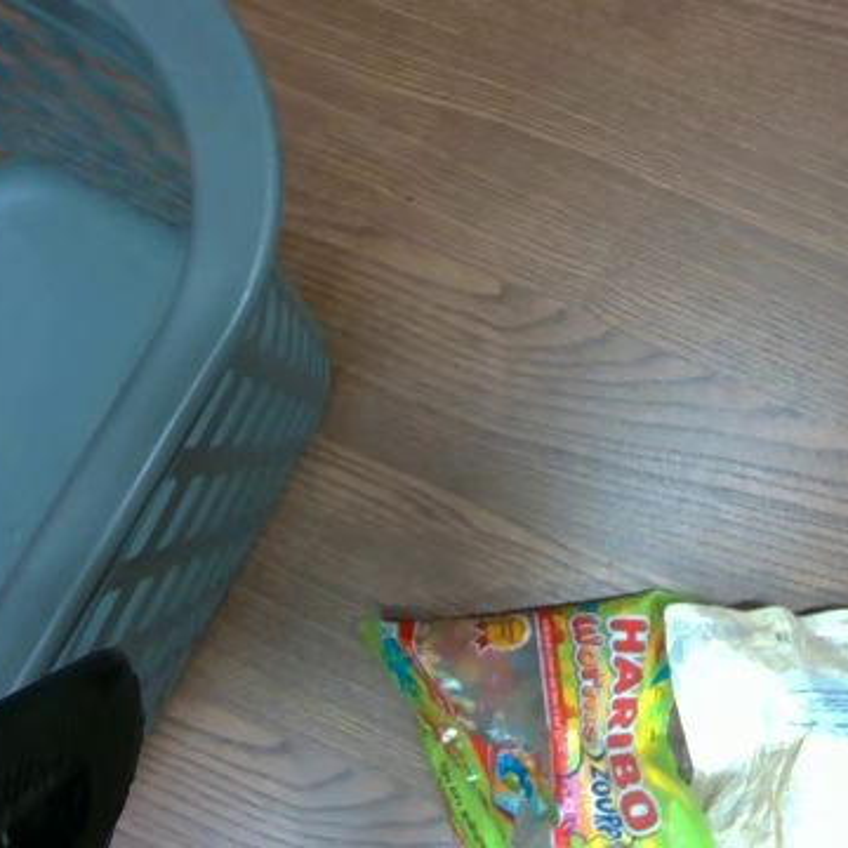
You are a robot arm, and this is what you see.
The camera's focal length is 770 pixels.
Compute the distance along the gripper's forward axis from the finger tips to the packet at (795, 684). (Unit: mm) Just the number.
218

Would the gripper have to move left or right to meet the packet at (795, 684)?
right

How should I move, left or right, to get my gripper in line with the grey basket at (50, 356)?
left

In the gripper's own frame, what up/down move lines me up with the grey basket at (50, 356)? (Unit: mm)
down by 82

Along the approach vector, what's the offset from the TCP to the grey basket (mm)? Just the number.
335

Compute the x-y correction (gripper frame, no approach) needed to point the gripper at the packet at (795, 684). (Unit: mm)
right by 130, down by 213

